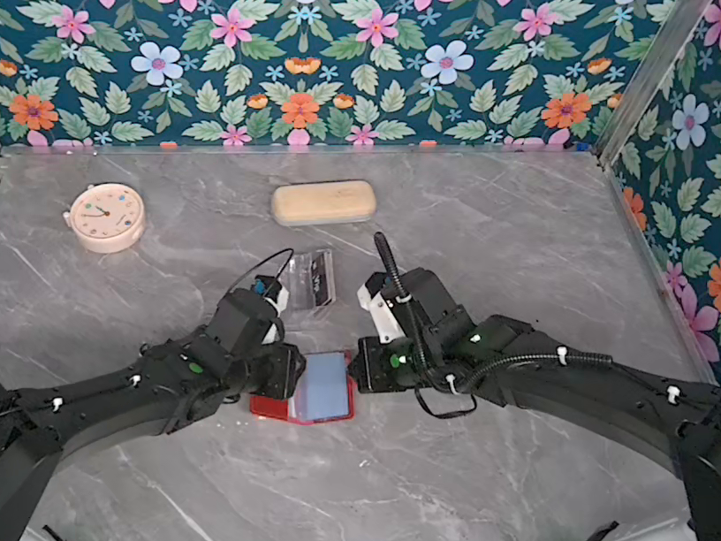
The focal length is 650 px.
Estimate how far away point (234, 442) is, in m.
0.89
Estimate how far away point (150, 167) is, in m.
1.21
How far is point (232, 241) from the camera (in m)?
1.11
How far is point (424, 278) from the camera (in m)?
0.70
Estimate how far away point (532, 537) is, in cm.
81.3
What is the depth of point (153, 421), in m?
0.60
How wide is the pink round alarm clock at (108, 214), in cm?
13.3
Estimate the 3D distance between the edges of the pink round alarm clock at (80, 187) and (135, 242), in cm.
14.9
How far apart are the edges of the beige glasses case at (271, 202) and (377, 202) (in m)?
0.18
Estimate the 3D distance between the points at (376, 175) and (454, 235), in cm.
18.5
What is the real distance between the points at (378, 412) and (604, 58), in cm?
72.1
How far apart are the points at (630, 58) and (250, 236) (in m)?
0.72
